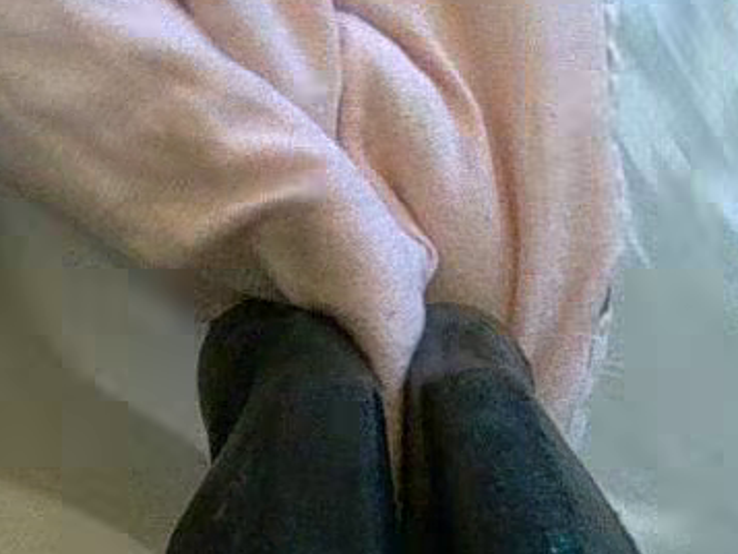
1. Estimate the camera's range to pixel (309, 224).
7.6 centimeters
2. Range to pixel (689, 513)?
18.8 centimeters
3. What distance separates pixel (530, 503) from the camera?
6.1 centimeters
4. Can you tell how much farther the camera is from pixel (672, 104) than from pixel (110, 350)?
10.3 centimeters
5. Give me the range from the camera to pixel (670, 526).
18.4 centimeters
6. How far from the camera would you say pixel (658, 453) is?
18.8 centimeters
